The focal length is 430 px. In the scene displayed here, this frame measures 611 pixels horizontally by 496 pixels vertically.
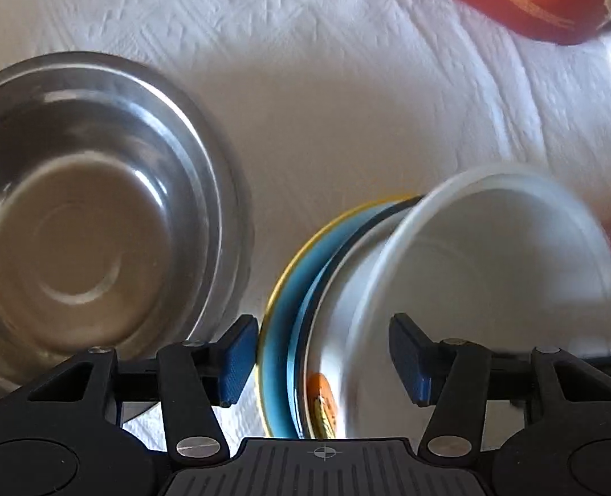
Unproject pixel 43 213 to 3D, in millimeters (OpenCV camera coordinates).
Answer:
(-144, -17, 202)

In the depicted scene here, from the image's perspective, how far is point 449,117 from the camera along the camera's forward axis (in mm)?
290

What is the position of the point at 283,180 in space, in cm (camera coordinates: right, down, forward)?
(-1.3, -4.0, 24.9)

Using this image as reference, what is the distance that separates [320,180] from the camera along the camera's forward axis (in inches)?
10.01

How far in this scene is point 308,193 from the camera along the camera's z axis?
0.25 metres

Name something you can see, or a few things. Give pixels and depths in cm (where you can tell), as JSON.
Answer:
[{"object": "blue plate", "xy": [285, 317]}, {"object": "cloth", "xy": [264, 44], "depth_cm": 26.5}]

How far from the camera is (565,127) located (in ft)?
1.06

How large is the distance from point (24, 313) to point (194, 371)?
0.522 ft

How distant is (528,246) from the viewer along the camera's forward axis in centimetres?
16.1

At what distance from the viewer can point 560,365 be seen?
0.08 meters

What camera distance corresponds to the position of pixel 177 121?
0.598ft

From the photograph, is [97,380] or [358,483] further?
[97,380]

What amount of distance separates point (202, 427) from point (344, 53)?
0.900 ft

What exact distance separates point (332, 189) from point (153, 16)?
6.85 inches

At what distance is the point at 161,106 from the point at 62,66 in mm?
57

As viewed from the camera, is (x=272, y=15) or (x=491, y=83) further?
(x=491, y=83)

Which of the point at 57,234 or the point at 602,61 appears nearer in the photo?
the point at 57,234

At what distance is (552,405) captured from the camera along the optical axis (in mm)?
65
